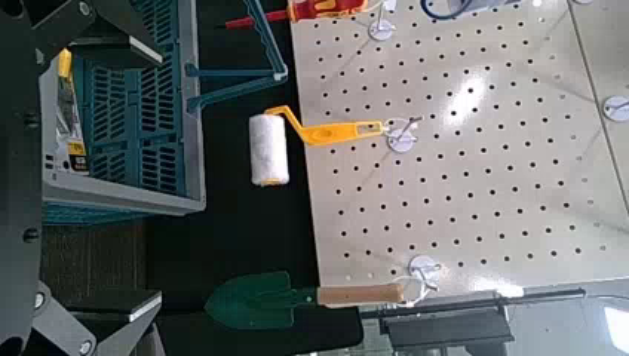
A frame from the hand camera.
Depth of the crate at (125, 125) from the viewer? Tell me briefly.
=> 15.2 inches.
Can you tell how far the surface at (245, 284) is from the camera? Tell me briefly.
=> Its depth is about 13.8 inches.
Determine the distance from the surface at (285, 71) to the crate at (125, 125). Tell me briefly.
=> About 8.1 inches apart.
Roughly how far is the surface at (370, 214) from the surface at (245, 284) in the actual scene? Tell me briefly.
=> ~7.3 inches
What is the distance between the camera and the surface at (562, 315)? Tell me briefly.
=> The depth is 54.8 inches.
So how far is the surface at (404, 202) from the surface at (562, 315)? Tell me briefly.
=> roughly 57.8 inches
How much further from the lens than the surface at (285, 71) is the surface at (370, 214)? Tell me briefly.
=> Just about 2.8 inches.
